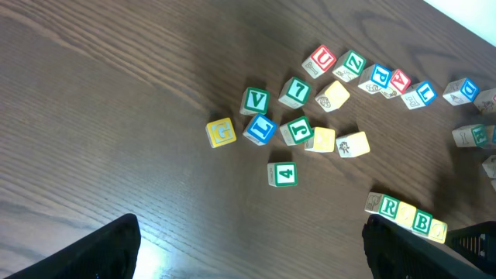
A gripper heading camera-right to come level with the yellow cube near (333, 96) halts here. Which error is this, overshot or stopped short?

stopped short

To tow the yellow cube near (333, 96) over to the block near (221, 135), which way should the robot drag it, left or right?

left

